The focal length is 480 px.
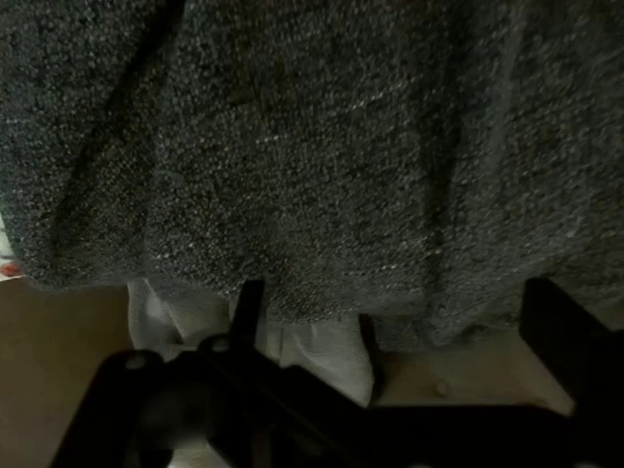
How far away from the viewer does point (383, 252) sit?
0.741 ft

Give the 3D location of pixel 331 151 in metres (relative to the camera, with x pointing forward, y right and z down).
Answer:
(0.205, 0.008, -0.036)

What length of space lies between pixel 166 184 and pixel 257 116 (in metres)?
0.05

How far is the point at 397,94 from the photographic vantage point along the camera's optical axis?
7.90 inches

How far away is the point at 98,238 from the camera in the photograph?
236mm

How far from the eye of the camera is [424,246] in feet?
0.73

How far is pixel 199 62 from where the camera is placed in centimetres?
18.3

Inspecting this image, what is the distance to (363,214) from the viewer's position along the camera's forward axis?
0.713 feet

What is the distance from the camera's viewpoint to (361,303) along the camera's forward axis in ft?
0.85

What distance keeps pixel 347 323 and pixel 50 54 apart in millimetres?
358

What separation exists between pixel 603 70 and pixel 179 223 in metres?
0.20

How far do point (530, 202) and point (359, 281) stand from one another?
87mm

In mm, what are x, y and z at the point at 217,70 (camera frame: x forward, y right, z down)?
(186, -37, -64)

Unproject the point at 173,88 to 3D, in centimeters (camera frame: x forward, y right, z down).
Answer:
(18.7, -5.4, -5.7)

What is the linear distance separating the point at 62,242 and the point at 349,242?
14.7 cm

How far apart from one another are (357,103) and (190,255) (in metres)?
0.10

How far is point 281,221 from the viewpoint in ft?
0.72

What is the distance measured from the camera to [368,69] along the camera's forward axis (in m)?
0.20
